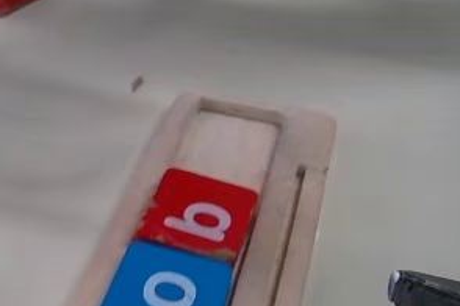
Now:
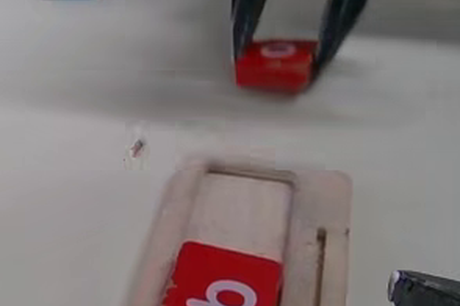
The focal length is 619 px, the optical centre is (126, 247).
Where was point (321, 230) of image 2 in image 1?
[301, 167]
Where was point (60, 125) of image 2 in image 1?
[62, 59]
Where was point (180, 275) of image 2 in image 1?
[161, 196]
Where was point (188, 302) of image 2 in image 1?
[166, 220]
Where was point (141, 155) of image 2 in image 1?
[139, 91]
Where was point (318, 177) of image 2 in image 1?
[305, 119]
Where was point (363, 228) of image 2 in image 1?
[343, 169]
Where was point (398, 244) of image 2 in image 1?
[374, 185]
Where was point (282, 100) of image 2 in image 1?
[280, 48]
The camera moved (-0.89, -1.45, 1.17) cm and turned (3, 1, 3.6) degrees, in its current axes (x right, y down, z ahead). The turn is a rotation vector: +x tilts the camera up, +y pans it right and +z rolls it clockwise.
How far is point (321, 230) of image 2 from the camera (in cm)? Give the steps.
Same point in image 1: (301, 167)
Lens distortion: small
Without the rotation = (301, 167) rotated by (-3, -1, -3.6) degrees = (284, 190)
Parallax in y = 190 - 230 = -40 px
Pixels from centre = 190 - 247 = -57 px
Depth = (focal length * move down - pixels from centre * move ahead) / parallax = (619 * (-1.45) - (-57) * 1.17) / (-40) = (-897.55 - (-66.69)) / (-40) = -830.86 / (-40) = 20.8 cm
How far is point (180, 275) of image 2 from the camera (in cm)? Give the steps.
Same point in image 1: (161, 196)
Lens distortion: small
Without the rotation = (161, 196) rotated by (-3, -1, -3.6) degrees = (148, 227)
Parallax in y = 227 - 275 = -48 px
Pixels from centre = 227 - 247 = -20 px
Depth = (focal length * move down - pixels from centre * move ahead) / parallax = (619 * (-1.45) - (-20) * 1.17) / (-48) = (-897.55 - (-23.4)) / (-48) = -874.15 / (-48) = 18.2 cm
